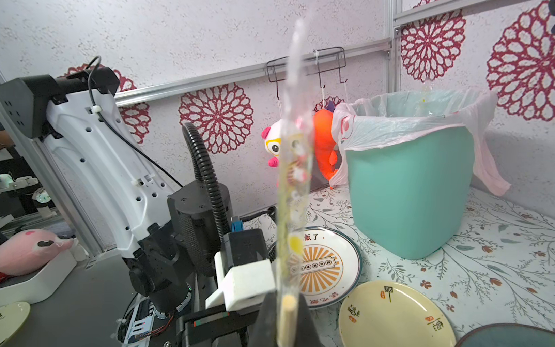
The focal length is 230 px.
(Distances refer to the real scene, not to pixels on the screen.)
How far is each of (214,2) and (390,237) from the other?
2.167ft

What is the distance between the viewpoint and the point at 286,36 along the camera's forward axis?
660 mm

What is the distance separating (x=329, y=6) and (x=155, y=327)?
0.843 m

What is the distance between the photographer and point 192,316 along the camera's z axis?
19.3cm

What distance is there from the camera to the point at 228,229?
0.631 feet

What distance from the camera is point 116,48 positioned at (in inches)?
22.28

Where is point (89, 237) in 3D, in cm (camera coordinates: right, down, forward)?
(-52.6, 16.8, 65.3)

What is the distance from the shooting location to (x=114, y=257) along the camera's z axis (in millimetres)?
643

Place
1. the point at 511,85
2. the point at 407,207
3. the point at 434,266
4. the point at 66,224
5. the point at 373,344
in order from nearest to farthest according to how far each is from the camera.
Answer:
the point at 373,344
the point at 407,207
the point at 434,266
the point at 511,85
the point at 66,224

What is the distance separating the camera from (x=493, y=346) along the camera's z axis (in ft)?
0.891

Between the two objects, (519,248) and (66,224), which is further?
(66,224)

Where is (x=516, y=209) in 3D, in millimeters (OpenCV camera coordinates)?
(534, 75, 489)

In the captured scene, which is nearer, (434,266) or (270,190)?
(434,266)

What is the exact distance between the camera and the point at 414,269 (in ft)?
1.364

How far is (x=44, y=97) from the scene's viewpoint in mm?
291

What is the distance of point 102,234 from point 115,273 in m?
0.149

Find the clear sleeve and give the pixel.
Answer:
[293, 176]

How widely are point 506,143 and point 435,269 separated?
362mm
